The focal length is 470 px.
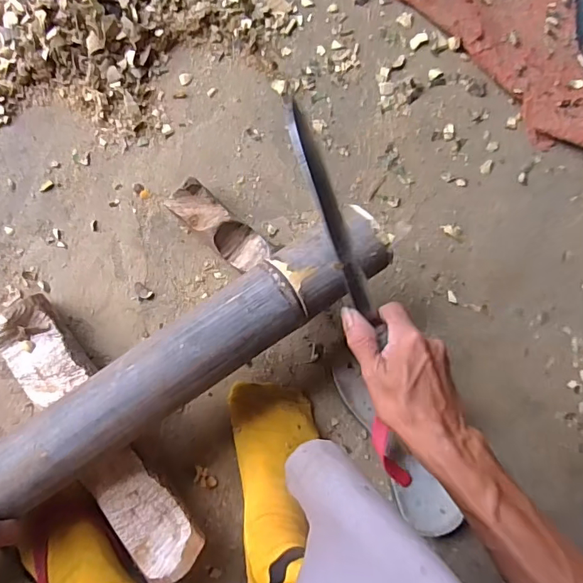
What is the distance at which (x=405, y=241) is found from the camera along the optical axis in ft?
1.93

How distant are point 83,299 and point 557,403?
555 mm

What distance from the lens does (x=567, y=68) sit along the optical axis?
63.3 centimetres

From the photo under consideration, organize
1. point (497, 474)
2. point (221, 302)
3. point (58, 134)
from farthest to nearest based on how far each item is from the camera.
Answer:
point (58, 134) → point (221, 302) → point (497, 474)

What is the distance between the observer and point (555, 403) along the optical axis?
2.005 ft

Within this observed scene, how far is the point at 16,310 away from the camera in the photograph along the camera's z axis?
16.51 inches

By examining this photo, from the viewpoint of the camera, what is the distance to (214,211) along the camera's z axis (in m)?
0.50

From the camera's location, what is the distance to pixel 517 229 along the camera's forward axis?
2.021 ft

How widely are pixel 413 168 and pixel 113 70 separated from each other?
0.37 metres

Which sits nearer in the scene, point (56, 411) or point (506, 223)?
point (56, 411)

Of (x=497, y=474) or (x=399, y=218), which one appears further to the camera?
(x=399, y=218)

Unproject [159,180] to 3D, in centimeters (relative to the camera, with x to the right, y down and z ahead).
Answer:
(-15.6, -12.9, 51.5)

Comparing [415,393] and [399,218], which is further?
[399,218]

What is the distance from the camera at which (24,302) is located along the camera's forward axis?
0.42 meters

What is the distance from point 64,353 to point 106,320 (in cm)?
6.8

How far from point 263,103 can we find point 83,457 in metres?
0.43

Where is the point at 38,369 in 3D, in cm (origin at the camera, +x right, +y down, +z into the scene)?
(-25.5, 7.8, 43.1)

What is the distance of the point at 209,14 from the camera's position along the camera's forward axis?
51.8 centimetres

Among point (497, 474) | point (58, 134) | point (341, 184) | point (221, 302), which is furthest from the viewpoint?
point (341, 184)

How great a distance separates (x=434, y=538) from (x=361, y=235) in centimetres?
36.2

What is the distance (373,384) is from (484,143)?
1.206ft

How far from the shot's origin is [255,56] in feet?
1.79

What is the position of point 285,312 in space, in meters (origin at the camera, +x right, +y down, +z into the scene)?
(-0.010, 0.018, 0.426)
